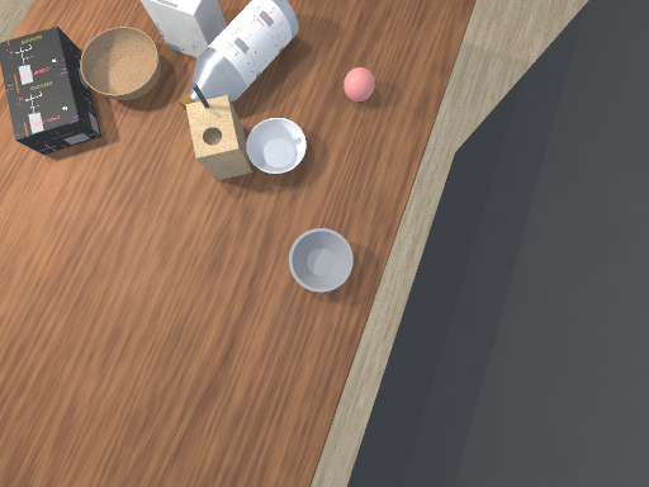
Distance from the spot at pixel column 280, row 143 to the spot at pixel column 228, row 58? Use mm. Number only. 121
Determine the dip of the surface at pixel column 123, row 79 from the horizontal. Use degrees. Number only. 0
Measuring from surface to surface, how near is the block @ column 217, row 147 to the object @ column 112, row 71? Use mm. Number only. 93
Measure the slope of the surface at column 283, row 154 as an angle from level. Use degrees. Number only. 0
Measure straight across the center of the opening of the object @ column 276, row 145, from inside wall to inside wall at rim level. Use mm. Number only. 76
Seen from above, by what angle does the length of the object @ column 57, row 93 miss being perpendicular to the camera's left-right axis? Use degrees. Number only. 18
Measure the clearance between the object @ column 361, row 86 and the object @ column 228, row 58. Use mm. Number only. 98
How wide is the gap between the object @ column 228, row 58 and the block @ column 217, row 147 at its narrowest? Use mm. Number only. 7
